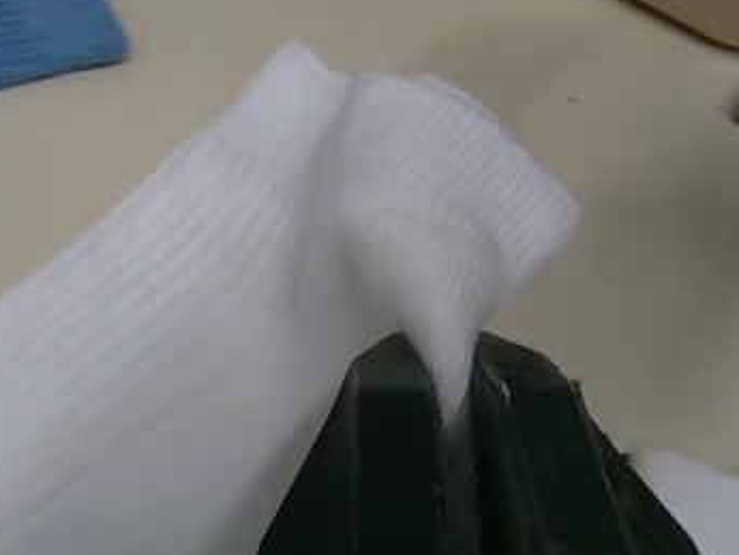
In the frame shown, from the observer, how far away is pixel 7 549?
4.50 inches

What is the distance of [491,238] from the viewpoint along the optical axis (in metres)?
0.099

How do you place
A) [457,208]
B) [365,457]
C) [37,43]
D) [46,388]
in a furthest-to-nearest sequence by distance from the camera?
1. [37,43]
2. [46,388]
3. [457,208]
4. [365,457]

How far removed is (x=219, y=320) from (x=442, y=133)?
5.4 centimetres

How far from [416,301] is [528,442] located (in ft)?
0.070

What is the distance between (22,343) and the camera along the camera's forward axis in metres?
0.135

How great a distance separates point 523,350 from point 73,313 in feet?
0.285

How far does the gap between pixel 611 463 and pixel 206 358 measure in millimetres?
80

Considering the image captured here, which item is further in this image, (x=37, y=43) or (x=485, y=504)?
(x=37, y=43)

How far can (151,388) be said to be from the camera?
0.431ft

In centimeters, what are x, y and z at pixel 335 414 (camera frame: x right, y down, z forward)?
(-0.3, 1.2, 7.4)

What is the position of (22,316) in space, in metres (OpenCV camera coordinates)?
(-0.057, 0.006, 0.139)

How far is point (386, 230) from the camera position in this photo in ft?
0.309

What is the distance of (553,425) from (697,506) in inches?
4.01

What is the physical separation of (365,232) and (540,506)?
40 millimetres

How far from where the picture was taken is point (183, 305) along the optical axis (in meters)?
0.141

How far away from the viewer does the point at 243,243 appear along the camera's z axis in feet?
0.498

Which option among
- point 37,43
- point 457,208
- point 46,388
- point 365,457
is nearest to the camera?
point 365,457

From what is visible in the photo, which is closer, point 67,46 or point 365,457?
point 365,457

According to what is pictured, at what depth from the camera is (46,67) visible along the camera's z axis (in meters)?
0.215

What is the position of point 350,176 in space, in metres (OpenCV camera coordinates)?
(-0.002, -0.012, 0.101)

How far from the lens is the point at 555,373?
0.078 m
